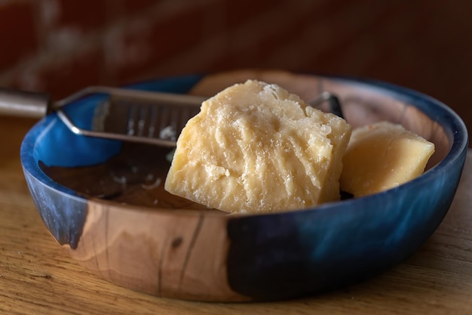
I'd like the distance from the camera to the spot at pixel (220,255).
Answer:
Approximately 48.3 cm.
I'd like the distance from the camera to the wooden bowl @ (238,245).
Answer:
Approximately 48.0 cm.
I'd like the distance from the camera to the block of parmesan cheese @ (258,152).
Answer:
Approximately 54.2 cm.
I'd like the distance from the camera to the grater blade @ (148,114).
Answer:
Approximately 69.2 cm.
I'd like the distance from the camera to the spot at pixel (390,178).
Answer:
Approximately 55.5 cm.
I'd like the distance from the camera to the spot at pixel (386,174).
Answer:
Approximately 55.9 cm.
